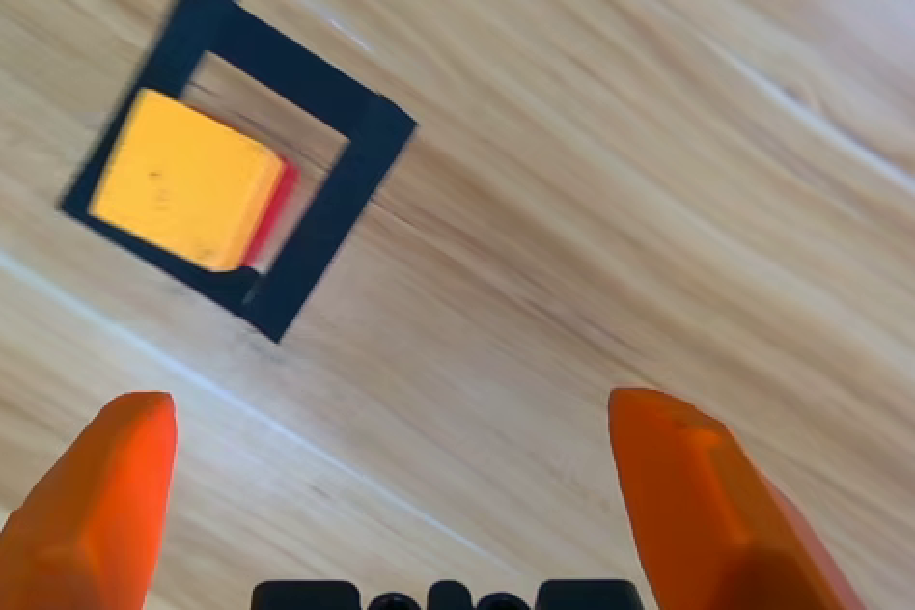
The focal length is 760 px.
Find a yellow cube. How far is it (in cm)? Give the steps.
Pixel: (190, 184)
Edge pixels: (158, 245), (215, 120)
Size in the image = √((215 - 158)² + (245 - 120)²) = 137 px
Actual size ≈ 3.9 cm
Depth = focal length · actual size / size in the image = 760 · 3.9 / 137 = 21.6 cm
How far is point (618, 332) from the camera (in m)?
0.31
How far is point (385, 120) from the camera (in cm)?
29.2
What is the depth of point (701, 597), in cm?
10.8
